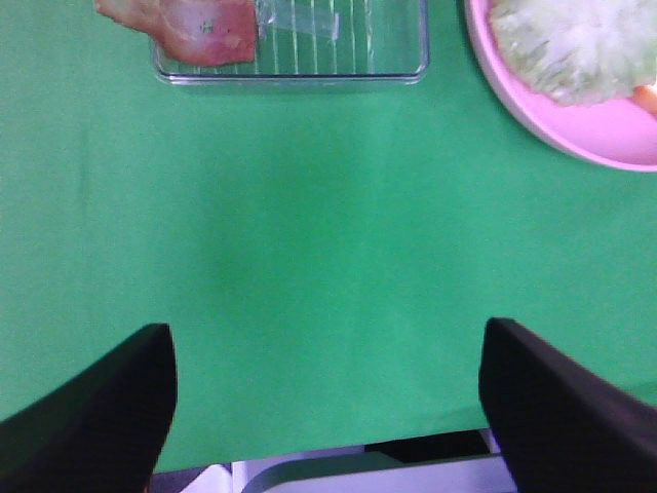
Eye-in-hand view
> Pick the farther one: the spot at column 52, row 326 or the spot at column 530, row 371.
The spot at column 52, row 326
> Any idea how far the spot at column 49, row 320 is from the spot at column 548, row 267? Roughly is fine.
29 centimetres
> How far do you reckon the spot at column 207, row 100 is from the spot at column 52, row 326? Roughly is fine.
15 centimetres
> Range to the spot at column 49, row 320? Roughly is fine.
27 centimetres
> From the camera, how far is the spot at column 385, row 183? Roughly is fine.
30 centimetres
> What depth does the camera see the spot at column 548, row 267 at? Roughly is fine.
32 centimetres
